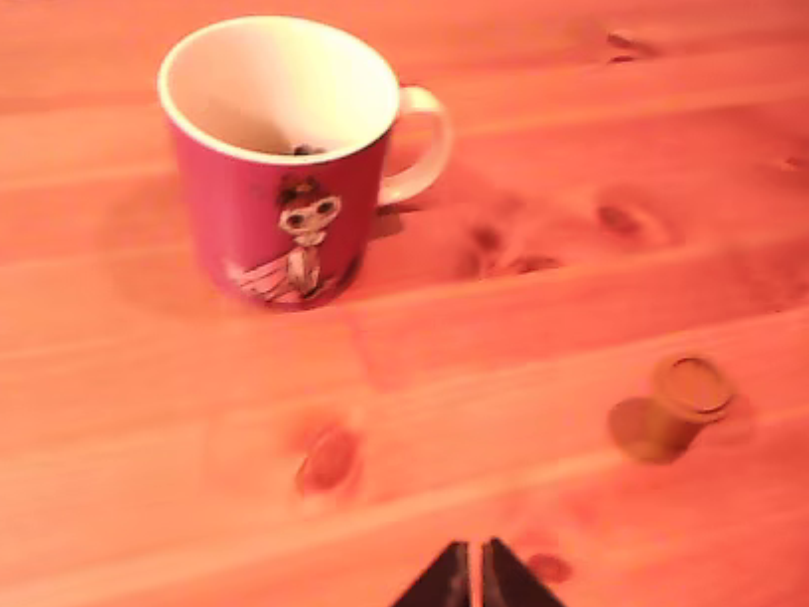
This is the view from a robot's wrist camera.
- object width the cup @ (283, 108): 9.4 cm.
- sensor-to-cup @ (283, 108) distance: 36.2 cm.
